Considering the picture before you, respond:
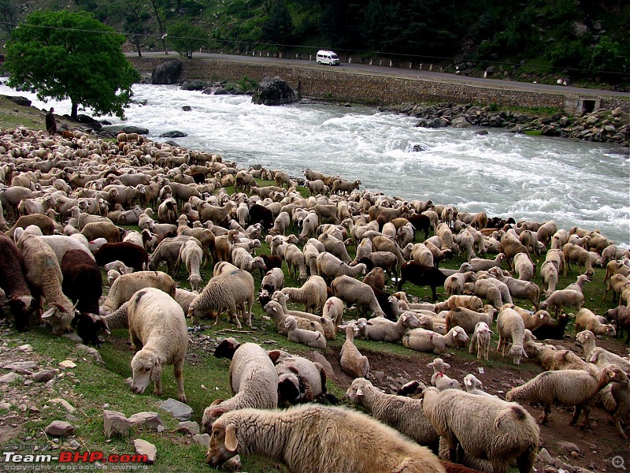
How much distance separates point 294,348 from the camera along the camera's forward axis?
9.27m

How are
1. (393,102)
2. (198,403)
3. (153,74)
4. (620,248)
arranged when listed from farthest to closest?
(153,74) > (393,102) > (620,248) > (198,403)

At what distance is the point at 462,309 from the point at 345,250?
4.58m

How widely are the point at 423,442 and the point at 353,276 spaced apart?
6780 millimetres

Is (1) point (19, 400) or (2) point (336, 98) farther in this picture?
(2) point (336, 98)

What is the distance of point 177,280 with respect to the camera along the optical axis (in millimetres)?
12617

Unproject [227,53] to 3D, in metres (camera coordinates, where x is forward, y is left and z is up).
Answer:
(78.50, 12.92, 27.19)

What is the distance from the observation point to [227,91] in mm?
63031

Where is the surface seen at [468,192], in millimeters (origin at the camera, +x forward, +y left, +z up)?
(26250, -7646, 2171)

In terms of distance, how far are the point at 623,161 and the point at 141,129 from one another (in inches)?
1281

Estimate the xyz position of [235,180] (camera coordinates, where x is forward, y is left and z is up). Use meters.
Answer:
(22.72, 3.40, 2.42)

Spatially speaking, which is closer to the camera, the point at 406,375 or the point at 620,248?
the point at 406,375

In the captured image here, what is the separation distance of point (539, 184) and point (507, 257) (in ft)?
41.1

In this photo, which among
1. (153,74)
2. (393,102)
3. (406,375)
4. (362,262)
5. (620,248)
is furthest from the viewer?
(153,74)

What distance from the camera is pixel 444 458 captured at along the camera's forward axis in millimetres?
6578

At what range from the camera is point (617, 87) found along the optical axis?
44969mm

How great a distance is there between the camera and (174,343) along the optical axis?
6.99 m

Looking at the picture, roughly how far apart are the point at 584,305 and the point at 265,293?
29.6 feet

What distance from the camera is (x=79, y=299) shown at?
831cm

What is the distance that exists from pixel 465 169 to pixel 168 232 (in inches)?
818

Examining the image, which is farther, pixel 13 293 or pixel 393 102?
pixel 393 102

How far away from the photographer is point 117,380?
6.68 meters

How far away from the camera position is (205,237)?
13680mm
